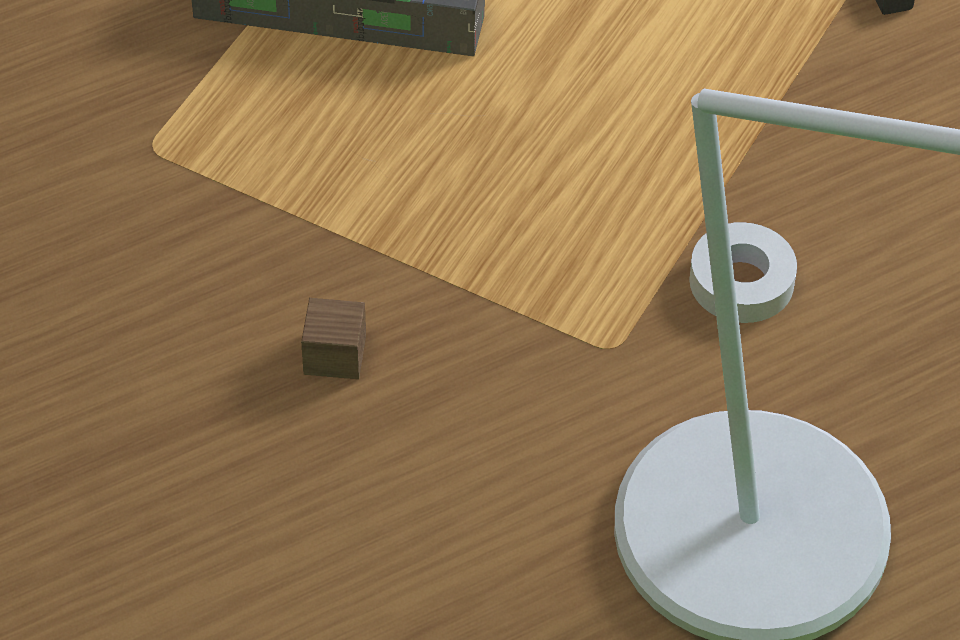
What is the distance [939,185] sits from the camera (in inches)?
70.12

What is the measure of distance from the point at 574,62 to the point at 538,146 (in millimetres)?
81

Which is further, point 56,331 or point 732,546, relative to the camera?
point 56,331

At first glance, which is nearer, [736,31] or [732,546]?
[732,546]

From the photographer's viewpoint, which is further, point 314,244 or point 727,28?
point 727,28

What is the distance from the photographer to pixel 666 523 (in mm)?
1595

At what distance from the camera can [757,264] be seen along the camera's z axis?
5.693ft

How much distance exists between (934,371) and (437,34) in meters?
0.413

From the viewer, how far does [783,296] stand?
5.591ft

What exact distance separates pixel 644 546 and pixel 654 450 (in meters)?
0.069

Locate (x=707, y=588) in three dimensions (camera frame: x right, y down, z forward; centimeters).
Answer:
(13.2, 15.6, 156.8)

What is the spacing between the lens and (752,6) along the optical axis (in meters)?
1.879

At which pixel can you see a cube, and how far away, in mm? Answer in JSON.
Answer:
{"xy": [333, 338], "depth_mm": 1655}

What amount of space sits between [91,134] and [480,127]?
259 millimetres

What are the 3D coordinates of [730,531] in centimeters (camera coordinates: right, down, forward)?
(14.7, 12.4, 159.2)

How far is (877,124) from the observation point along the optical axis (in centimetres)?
129.9

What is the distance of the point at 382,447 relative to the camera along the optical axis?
5.408ft

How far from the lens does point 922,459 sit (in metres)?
1.647
